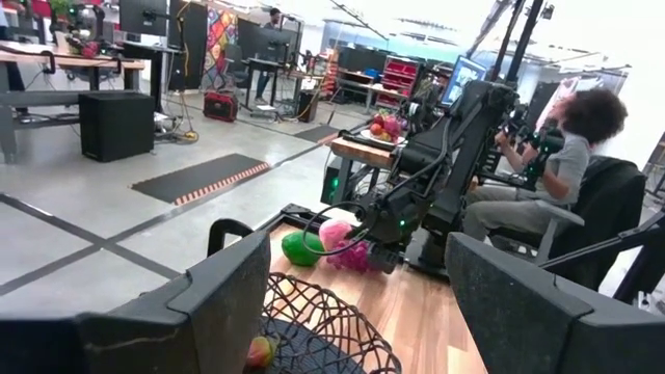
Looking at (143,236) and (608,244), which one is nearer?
(608,244)

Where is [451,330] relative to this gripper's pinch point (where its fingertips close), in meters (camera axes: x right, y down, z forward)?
(0.195, 0.229, 0.478)

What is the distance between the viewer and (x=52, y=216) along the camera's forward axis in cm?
213.7

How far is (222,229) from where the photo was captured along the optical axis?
0.698 m

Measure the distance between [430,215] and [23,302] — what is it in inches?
72.22

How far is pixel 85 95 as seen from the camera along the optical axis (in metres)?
2.909

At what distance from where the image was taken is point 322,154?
4631mm

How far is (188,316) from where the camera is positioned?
0.189 ft

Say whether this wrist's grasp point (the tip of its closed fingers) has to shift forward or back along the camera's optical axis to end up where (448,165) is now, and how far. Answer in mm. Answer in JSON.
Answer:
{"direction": "forward", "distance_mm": 567}

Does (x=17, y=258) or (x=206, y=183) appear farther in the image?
(x=206, y=183)

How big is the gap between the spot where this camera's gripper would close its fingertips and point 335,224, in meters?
0.650

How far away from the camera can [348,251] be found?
2.276 feet

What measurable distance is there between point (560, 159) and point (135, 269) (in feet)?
7.445

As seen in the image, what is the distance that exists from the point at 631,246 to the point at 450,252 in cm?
72.6

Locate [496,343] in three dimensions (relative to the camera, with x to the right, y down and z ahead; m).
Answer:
(0.039, 0.037, 0.080)

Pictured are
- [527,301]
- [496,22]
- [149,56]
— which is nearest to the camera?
[527,301]

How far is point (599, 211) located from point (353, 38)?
4.443 meters

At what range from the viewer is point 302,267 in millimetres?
672

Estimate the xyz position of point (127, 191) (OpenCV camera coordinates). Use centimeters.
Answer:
(-164.6, 1.4, 265.1)

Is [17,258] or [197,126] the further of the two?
[197,126]

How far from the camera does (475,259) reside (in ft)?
0.290

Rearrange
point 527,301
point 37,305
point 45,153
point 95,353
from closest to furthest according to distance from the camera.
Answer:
point 95,353 < point 527,301 < point 37,305 < point 45,153

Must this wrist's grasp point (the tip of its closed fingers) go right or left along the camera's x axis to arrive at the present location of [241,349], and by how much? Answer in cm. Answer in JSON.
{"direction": "left", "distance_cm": 3.3}

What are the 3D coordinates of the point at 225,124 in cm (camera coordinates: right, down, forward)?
(-168.7, -102.1, 521.7)

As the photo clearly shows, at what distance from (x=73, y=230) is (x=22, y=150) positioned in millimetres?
1558

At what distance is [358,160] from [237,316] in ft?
5.929

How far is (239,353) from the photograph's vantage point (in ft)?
0.265
